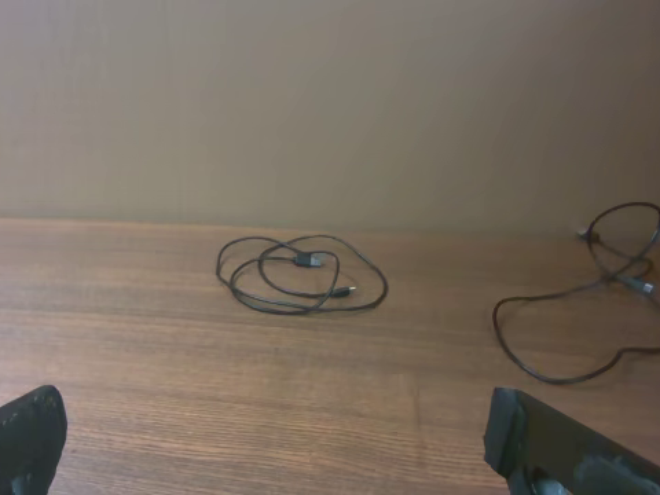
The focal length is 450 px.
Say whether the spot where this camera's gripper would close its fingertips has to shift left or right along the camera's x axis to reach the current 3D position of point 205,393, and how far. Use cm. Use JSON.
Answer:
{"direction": "left", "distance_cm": 8.7}

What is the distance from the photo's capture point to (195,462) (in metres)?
0.286

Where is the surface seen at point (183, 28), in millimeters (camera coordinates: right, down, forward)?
(-180, -270, 528)

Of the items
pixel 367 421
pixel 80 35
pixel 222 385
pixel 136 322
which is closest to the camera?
pixel 367 421

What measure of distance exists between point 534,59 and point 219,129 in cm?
39.3

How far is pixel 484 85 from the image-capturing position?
1.836 ft

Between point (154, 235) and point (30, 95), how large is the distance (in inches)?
9.99

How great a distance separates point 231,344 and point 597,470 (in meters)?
0.355

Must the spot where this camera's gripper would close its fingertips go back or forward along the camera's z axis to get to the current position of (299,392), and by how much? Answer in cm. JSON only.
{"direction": "forward", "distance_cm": 25.6}

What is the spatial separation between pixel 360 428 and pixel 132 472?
0.515 feet

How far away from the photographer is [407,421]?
331 millimetres

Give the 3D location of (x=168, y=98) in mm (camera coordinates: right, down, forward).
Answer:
(-212, -196, 565)

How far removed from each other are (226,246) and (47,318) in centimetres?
22.4

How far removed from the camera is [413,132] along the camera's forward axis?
585 millimetres

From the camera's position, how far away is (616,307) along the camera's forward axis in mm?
487

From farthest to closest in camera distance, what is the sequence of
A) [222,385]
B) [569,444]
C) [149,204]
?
1. [149,204]
2. [222,385]
3. [569,444]

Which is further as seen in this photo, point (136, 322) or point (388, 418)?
point (136, 322)

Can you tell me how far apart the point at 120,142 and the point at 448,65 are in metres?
0.440

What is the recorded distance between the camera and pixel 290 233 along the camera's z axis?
617 millimetres

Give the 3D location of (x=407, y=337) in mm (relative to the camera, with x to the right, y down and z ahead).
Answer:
(70, 83, 421)

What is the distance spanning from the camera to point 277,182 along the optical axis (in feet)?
2.016

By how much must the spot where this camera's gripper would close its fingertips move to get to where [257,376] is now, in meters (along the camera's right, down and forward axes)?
(-0.050, 0.071, 0.268)

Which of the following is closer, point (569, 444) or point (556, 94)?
point (569, 444)

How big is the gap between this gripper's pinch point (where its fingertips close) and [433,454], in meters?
0.250

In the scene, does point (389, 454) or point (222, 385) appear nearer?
point (389, 454)

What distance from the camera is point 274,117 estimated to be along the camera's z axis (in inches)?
22.70

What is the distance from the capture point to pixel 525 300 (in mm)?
489
